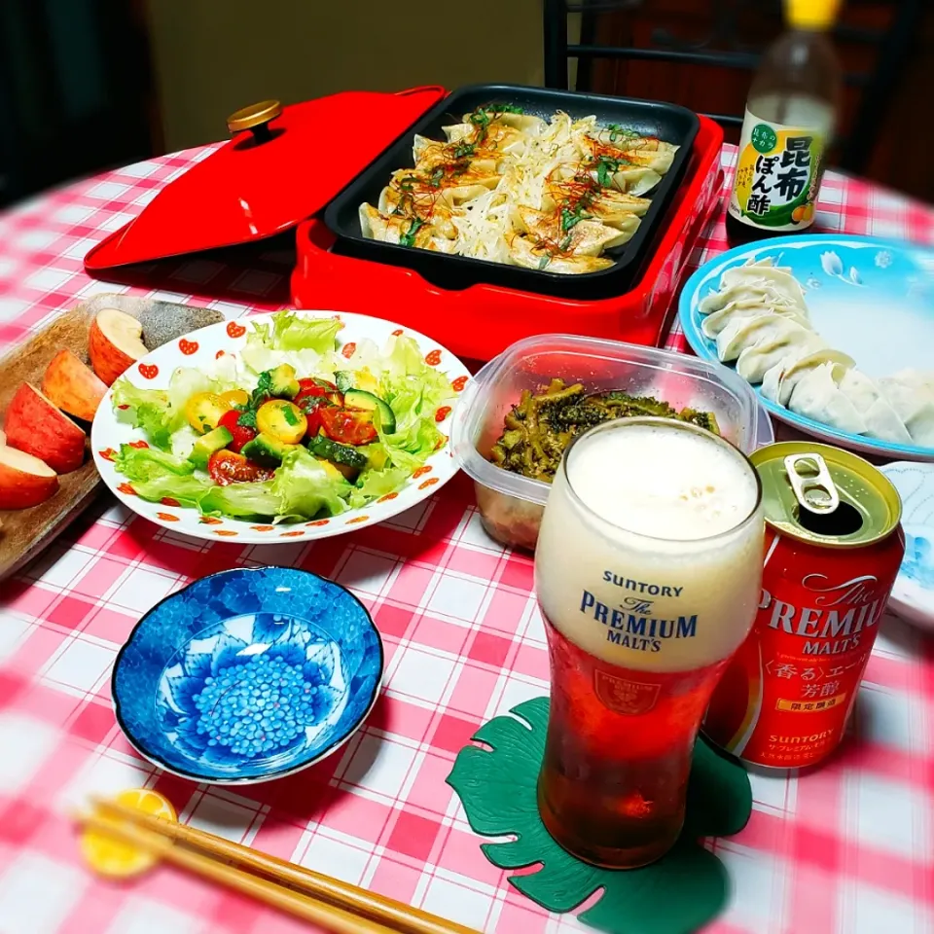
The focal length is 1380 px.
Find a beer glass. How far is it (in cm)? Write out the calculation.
Pixel: (640, 625)
Endpoints: (605, 866), (671, 422)
Span in the image = √((671 - 605)² + (866 - 422)²) = 449 px
Real span ≈ 17.8 cm
Depth = focal length × real span / span in the image = 1380 × 17.8 / 449 = 54.7 cm
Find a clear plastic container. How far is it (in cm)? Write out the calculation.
Pixel: (597, 375)
Endpoints: (454, 448), (732, 372)
Span in the image = √((732 - 454)² + (448 - 372)²) = 288 px
Real span ≈ 15.5 cm
Depth = focal length × real span / span in the image = 1380 × 15.5 / 288 = 74.3 cm
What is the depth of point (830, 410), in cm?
77.6
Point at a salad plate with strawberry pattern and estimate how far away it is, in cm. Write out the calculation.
Pixel: (281, 427)
Endpoints: (94, 450), (453, 404)
Span in the image = √((453 - 94)² + (450 - 404)²) = 362 px
Real span ≈ 20.3 cm
Depth = focal length × real span / span in the image = 1380 × 20.3 / 362 = 77.4 cm
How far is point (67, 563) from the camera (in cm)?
73.0
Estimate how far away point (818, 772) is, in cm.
63.6
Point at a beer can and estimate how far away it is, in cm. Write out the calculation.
Pixel: (808, 605)
Endpoints: (771, 766), (844, 450)
Span in the image = √((844 - 771)² + (766 - 450)²) = 324 px
Real span ≈ 13.7 cm
Depth = focal length × real span / span in the image = 1380 × 13.7 / 324 = 58.4 cm
